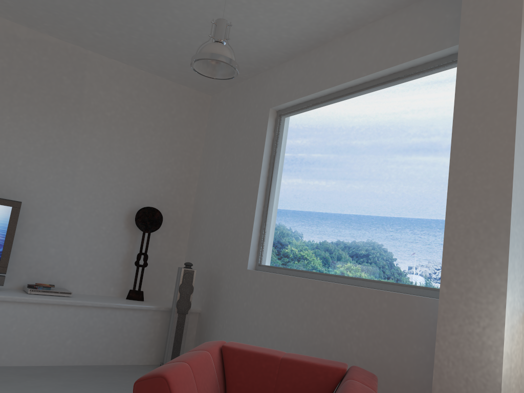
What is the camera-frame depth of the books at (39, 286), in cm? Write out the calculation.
Opposite edges: (27, 285), (54, 286)
Physical size across the view ≈ 28.5 cm
Apparent size = √((54 − 27)² + (286 − 285)²) = 27 px
Focal length ≈ 450 px
Depth = focal length × physical size ÷ apparent size = 450 × 28.5 ÷ 27 = 475.0 cm
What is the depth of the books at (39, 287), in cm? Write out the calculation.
Opposite edges: (27, 286), (50, 288)
Physical size across the view ≈ 25.2 cm
Apparent size = √((50 − 27)² + (288 − 286)²) = 23 px
Depth = focal length × physical size ÷ apparent size = 450 × 25.2 ÷ 23 = 493.0 cm
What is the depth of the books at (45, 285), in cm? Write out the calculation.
Opposite edges: (34, 284), (55, 286)
Physical size across the view ≈ 22.0 cm
Apparent size = √((55 − 34)² + (286 − 284)²) = 21 px
Depth = focal length × physical size ÷ apparent size = 450 × 22.0 ÷ 21 = 471.4 cm
